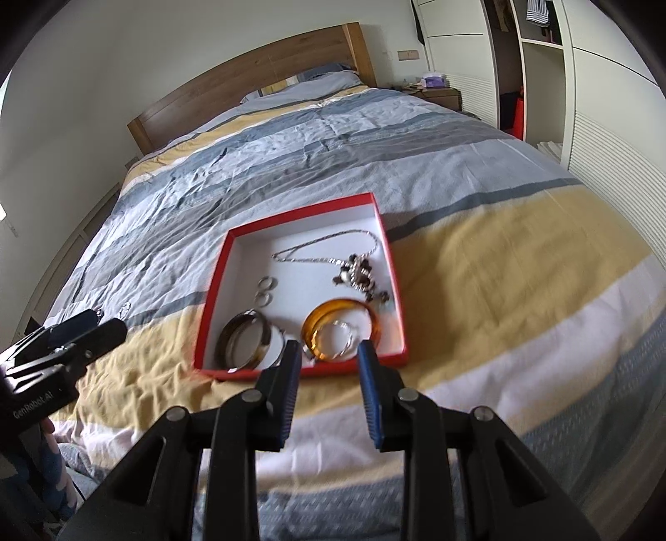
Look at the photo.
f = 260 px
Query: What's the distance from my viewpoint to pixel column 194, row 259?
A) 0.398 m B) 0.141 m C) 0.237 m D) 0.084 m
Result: A
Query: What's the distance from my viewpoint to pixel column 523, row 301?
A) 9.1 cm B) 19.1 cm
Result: B
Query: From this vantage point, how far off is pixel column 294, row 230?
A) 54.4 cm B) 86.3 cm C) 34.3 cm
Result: C
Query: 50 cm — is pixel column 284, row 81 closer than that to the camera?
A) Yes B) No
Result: B
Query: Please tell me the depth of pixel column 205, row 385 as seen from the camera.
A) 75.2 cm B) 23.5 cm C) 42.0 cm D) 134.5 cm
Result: B
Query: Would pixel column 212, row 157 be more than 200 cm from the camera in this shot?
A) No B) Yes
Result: A
